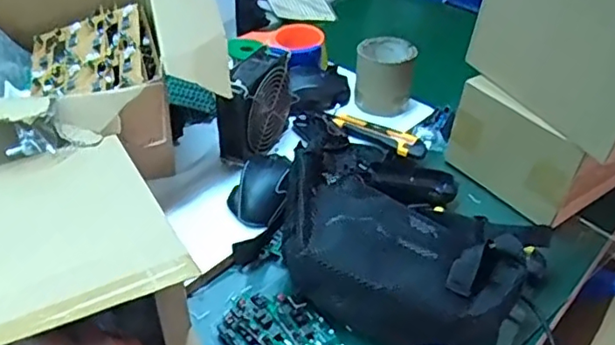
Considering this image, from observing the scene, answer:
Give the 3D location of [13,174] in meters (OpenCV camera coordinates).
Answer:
(-0.277, 0.002, 0.542)

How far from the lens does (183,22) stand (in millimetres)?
654

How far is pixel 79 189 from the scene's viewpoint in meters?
0.53

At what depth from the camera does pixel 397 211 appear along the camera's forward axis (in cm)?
63.1

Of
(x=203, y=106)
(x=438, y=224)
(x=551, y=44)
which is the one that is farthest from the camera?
(x=203, y=106)

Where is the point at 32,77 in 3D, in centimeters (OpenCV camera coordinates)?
(-32.3, -11.2, 67.8)

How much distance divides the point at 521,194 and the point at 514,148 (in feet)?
0.20

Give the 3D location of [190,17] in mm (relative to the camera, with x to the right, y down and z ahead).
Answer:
(-133, -177, 661)

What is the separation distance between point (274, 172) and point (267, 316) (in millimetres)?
178

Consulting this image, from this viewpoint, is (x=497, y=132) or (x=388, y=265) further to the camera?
(x=497, y=132)

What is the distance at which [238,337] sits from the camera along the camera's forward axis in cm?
54.6

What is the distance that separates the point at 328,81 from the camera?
885 millimetres

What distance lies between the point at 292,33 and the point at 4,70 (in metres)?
0.41

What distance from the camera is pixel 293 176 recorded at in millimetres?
592

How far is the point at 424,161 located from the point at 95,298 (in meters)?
0.47

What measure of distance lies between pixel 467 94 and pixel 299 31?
0.30m

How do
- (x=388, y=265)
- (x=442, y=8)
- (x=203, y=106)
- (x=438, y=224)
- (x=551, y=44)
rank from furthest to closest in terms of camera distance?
(x=442, y=8), (x=203, y=106), (x=551, y=44), (x=438, y=224), (x=388, y=265)

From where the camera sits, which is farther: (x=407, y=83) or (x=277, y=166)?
(x=407, y=83)

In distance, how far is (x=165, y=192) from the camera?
2.295ft

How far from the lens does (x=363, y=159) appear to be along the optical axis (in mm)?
764

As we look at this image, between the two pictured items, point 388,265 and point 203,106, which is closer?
point 388,265

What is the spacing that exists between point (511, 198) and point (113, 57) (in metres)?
0.50

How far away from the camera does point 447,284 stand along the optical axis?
549mm
